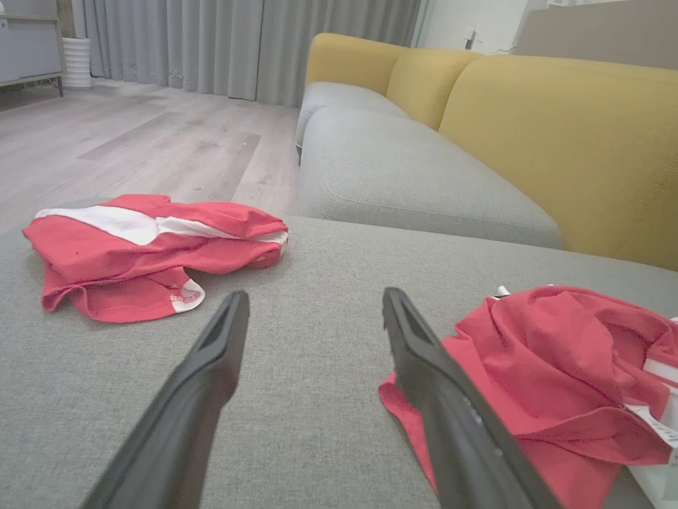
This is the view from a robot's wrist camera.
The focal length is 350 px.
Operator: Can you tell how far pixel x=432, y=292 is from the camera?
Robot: Roughly 35.6 cm from the viewpoint.
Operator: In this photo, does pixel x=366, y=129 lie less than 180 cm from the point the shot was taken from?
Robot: yes
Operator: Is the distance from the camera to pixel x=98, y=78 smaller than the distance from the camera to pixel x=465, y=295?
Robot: no
